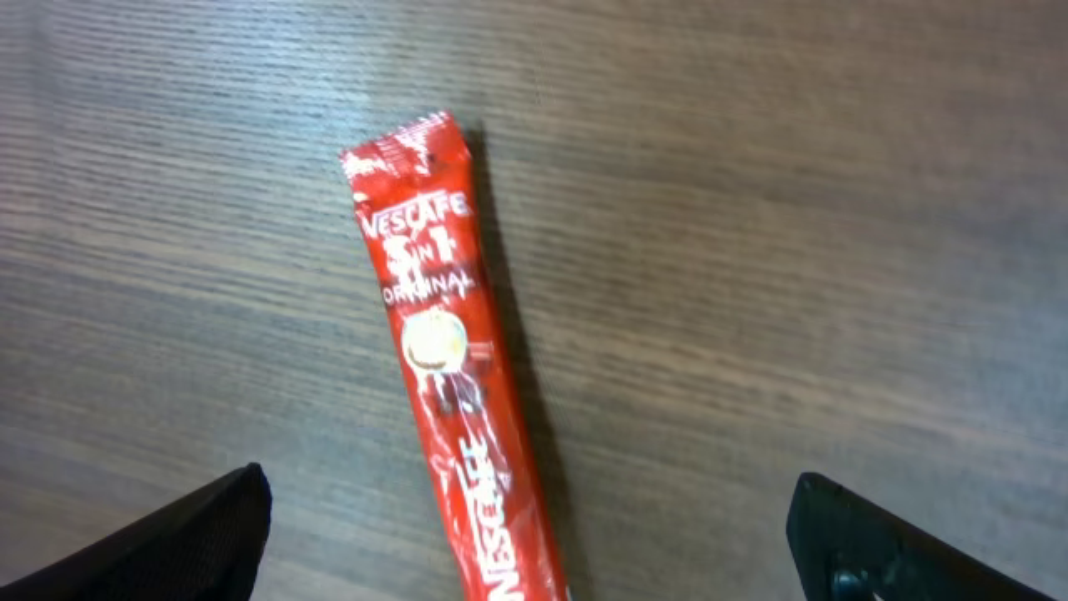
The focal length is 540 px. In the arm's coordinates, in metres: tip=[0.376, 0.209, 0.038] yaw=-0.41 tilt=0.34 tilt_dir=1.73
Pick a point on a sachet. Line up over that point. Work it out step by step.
Sachet: at (454, 384)
Where the gripper would land: (564, 404)
Error right in the image ~ -0.027 m
Error up in the image ~ 0.007 m
Image right, in the arm's axes = (cos(yaw), sin(yaw)) = (cos(-0.41), sin(-0.41)) = (0.917, -0.399)
Image up, in the arm's axes = (-sin(yaw), cos(yaw)) = (0.399, 0.917)
Move = error right * image right + error up * image up = -0.027 * (0.917, -0.399) + 0.007 * (0.399, 0.917) = (-0.022, 0.017) m
New position = tip + move = (0.376, 0.209) + (-0.022, 0.017) = (0.354, 0.226) m
Distance to move = sqrt((-0.022)**2 + 0.017**2) = 0.028 m
Lined up before the move (within 0.02 m)? 0.028 >= 0.02, so no
